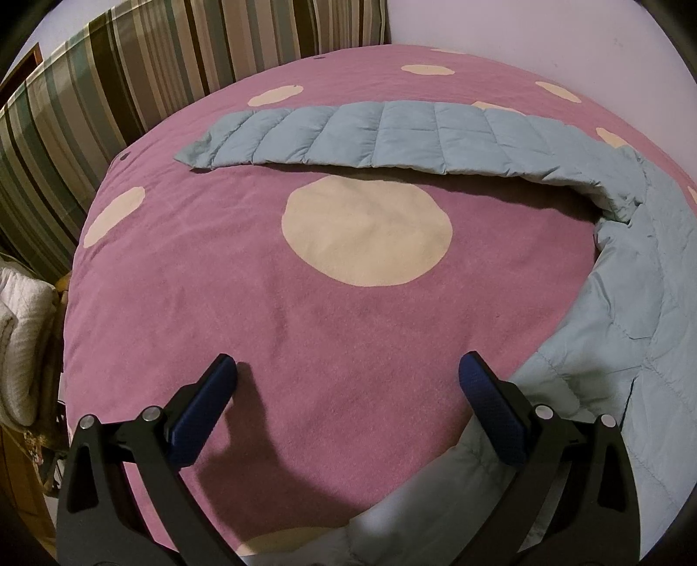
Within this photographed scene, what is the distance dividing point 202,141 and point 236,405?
28.1 centimetres

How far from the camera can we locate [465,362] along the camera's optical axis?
98 mm

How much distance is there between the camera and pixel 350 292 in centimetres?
13.1

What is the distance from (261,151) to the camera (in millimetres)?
214

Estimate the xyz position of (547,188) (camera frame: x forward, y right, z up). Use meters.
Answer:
(0.162, 0.160, 0.075)

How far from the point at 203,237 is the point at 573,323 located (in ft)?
0.758

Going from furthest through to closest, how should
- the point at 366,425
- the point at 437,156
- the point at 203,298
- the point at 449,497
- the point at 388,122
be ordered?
the point at 388,122
the point at 437,156
the point at 203,298
the point at 366,425
the point at 449,497

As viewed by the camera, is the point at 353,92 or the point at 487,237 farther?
the point at 353,92

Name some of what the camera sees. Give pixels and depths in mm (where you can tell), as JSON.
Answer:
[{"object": "pale blue quilted puffer jacket", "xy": [436, 134], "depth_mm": 195}, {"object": "striped curtain", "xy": [152, 61]}]

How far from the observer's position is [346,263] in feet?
0.463

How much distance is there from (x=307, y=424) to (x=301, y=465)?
1.8 cm

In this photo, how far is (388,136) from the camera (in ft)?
0.659

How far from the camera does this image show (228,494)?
0.080m

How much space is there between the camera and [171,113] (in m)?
0.523

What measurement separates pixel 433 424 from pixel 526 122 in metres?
0.283

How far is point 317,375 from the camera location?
0.358 ft

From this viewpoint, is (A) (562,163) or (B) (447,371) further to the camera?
(A) (562,163)

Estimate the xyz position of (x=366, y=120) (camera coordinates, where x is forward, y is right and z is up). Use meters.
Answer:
(0.224, 0.019, 0.154)
